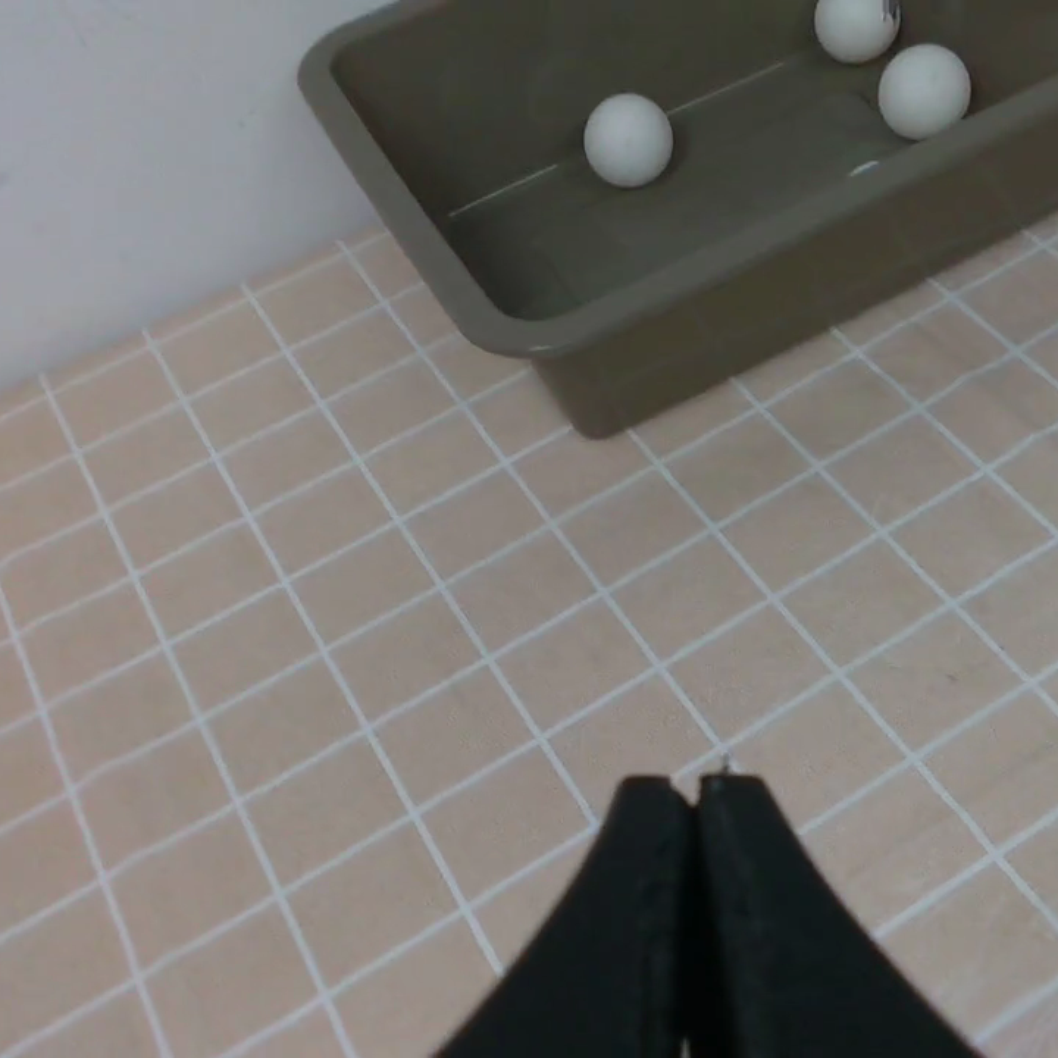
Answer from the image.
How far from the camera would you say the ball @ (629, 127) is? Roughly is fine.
approx. 57cm

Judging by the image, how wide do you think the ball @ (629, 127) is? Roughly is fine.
approx. 4cm

